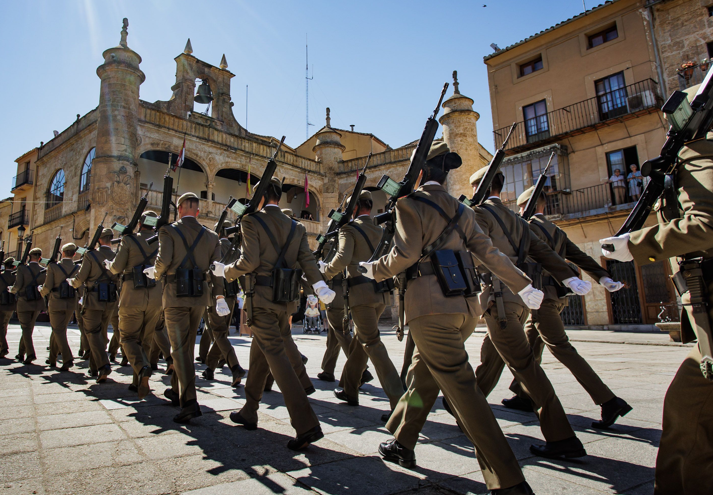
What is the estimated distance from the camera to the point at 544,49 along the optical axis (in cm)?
1921

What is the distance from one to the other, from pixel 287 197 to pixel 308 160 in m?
2.68

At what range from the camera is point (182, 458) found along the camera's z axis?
2.87 m

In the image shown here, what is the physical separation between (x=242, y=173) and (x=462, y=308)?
23.6 m

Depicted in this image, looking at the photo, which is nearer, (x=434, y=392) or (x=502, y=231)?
(x=434, y=392)

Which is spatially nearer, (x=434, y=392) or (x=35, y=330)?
(x=434, y=392)

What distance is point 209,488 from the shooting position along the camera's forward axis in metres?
2.38

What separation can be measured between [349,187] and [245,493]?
23133mm

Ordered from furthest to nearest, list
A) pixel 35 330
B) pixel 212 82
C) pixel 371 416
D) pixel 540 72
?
pixel 212 82 → pixel 540 72 → pixel 35 330 → pixel 371 416

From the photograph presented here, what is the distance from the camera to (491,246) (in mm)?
2589

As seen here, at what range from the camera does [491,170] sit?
416cm

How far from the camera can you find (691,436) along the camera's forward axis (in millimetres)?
1879

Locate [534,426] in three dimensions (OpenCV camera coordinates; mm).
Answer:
(1359, 1359, 3462)

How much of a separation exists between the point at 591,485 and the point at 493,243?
68.5 inches

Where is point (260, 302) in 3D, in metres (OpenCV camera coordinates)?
(-0.75, 0.42, 3.60)

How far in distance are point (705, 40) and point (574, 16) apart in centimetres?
477

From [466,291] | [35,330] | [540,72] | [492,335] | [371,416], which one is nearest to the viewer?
[466,291]

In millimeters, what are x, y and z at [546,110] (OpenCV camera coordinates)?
(7926, -5719, 18922)

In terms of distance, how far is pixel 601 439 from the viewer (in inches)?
120

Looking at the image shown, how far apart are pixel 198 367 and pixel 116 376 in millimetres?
1154

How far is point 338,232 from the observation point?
16.6 ft

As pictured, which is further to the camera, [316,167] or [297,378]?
[316,167]

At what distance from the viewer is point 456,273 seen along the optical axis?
8.07ft
